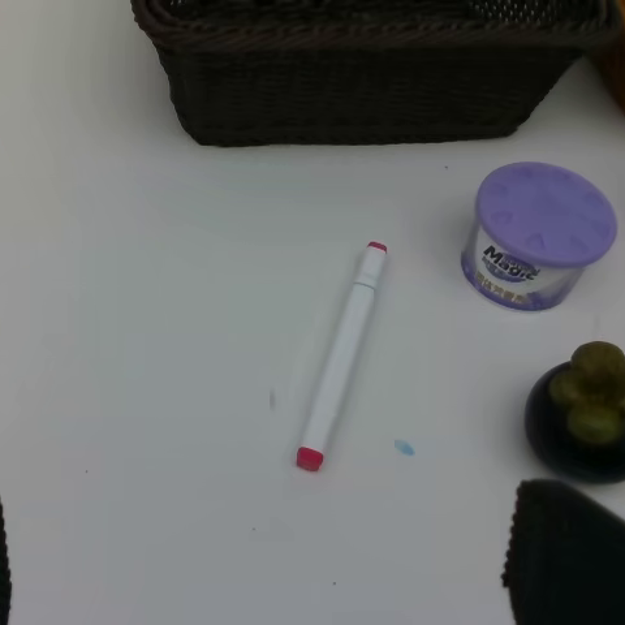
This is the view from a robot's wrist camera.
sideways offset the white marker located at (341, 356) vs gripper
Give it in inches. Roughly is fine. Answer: I'd say 3 inches right.
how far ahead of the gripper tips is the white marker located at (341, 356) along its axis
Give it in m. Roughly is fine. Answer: 0.39 metres or so.
